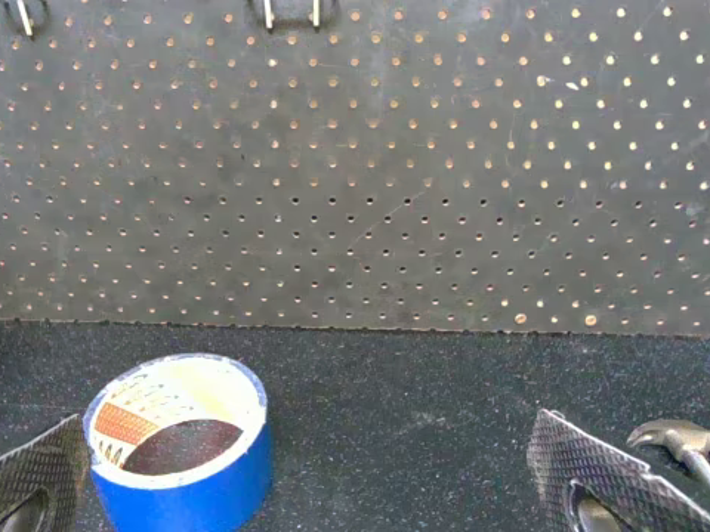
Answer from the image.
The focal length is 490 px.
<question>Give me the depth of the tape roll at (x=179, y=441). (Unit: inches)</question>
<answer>11.0 inches</answer>
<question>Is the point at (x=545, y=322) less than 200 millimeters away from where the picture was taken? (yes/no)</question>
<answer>no</answer>
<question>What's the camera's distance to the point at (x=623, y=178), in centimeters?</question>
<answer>33.9 centimeters</answer>
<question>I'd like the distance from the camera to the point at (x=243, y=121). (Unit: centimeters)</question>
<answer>31.5 centimeters</answer>
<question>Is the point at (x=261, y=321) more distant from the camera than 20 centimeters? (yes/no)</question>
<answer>yes</answer>
